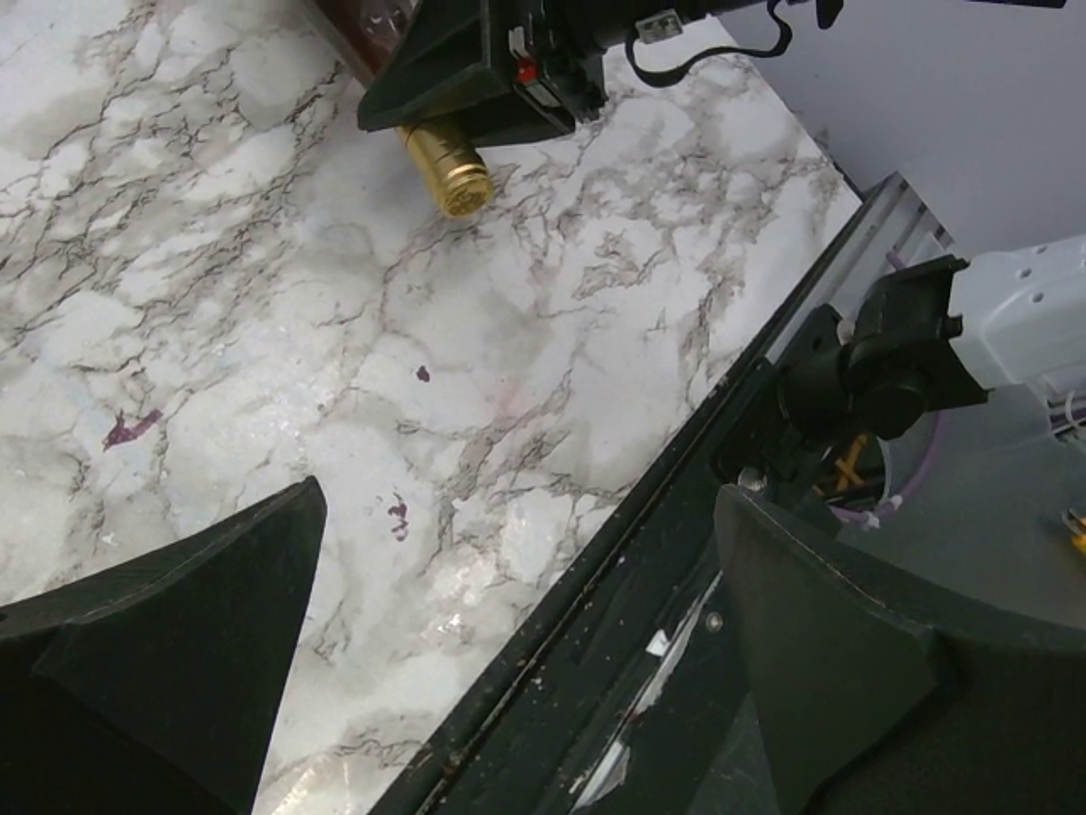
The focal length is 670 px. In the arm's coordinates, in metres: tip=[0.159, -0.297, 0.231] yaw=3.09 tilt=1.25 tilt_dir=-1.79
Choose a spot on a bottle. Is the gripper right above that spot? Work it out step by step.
Bottle: at (363, 29)
Spot straight below the gripper: (344, 582)
Offset right in the image: about -0.033 m (as if seen from straight overhead; perspective puts the point's pixel right of the landing spot)
Offset up in the image: about 0.248 m
Image right, in the arm's axes = (cos(yaw), sin(yaw)) = (cos(3.09), sin(3.09)) = (-0.999, 0.052)
Image up, in the arm's axes = (-sin(yaw), cos(yaw)) = (-0.052, -0.999)
Move = offset right * image right + offset up * image up = -0.033 * (-0.999, 0.052) + 0.248 * (-0.052, -0.999) = (0.020, -0.249) m
Goal = tip + move = (0.159, -0.297) + (0.020, -0.249) = (0.179, -0.546) m
Length of the move = sqrt(0.020^2 + (-0.249)^2) = 0.250 m
Lined up (within 0.02 m)? 0.250 >= 0.02, so no
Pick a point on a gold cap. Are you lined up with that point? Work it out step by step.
Gold cap: at (453, 170)
Spot straight below the gripper: (344, 582)
Offset right in the image: about 0.011 m
Offset up in the image: about 0.169 m
Image right, in the arm's axes = (cos(yaw), sin(yaw)) = (cos(3.09), sin(3.09)) = (-0.999, 0.052)
Image up, in the arm's axes = (-sin(yaw), cos(yaw)) = (-0.052, -0.999)
Move = offset right * image right + offset up * image up = 0.011 * (-0.999, 0.052) + 0.169 * (-0.052, -0.999) = (-0.020, -0.168) m
Goal = tip + move = (0.159, -0.297) + (-0.020, -0.168) = (0.139, -0.465) m
Length of the move = sqrt((-0.020)^2 + (-0.168)^2) = 0.169 m
Lined up (within 0.02 m)? 0.169 >= 0.02, so no
